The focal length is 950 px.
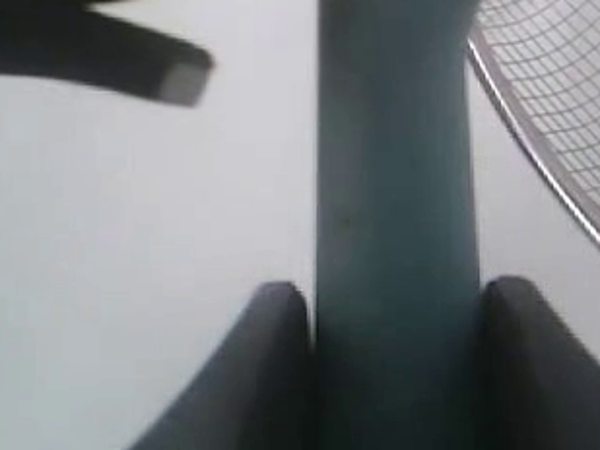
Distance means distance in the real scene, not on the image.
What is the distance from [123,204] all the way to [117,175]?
0.045ft

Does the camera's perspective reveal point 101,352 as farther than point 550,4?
Yes

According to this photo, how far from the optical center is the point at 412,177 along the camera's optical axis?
103 mm

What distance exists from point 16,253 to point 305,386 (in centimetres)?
33.1

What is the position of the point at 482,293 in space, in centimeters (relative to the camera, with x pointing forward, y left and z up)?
(11.1, -2.1, -0.8)

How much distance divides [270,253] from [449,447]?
255 mm

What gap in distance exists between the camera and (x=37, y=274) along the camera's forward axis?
41.0cm

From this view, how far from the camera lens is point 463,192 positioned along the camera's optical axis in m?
0.105

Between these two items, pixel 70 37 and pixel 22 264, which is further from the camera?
pixel 22 264

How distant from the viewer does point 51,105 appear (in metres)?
0.429

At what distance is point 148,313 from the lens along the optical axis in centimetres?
37.7

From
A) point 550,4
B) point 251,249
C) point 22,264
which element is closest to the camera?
point 550,4

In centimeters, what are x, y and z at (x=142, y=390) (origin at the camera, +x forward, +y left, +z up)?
(37.1, 5.7, -6.0)

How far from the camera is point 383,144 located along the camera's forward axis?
0.103 meters

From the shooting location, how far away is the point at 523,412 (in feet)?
0.299

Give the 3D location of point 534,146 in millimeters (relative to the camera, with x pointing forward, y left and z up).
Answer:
(252, -63, 21)

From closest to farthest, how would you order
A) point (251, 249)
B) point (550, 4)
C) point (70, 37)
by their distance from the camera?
point (70, 37) → point (550, 4) → point (251, 249)

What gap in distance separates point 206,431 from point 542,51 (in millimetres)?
253

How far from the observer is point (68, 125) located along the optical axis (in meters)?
0.421

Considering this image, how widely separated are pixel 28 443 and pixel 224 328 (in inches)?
3.72

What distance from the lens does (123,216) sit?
39.5 cm

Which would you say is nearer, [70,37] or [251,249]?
[70,37]
